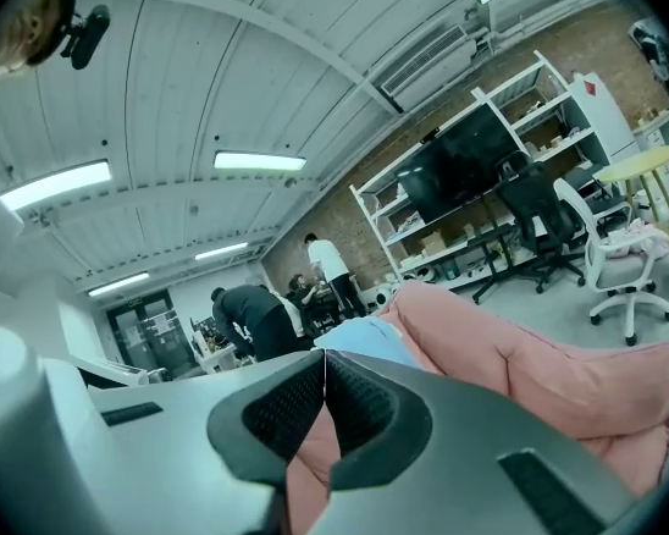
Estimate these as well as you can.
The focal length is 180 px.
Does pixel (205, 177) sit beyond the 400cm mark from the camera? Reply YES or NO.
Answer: NO.
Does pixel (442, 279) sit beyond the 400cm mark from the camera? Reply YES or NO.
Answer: NO.
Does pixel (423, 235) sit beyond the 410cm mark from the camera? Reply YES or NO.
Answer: NO.
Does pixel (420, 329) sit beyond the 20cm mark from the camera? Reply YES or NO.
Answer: YES.
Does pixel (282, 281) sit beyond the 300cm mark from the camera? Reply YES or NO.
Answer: YES.
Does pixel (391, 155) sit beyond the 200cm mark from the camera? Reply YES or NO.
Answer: YES.
